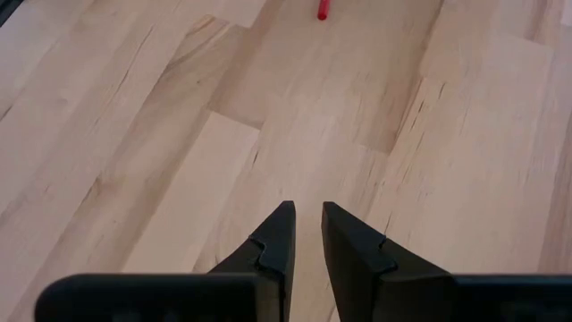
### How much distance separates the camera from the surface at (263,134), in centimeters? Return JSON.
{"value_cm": 21.0}

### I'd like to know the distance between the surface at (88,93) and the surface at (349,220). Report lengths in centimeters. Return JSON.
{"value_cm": 22.6}

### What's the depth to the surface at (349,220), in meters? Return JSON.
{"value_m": 0.088}

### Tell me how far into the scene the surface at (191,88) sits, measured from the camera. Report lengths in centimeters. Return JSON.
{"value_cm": 22.1}

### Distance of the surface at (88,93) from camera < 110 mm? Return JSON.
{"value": false}

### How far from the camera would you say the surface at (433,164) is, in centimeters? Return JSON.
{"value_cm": 20.3}

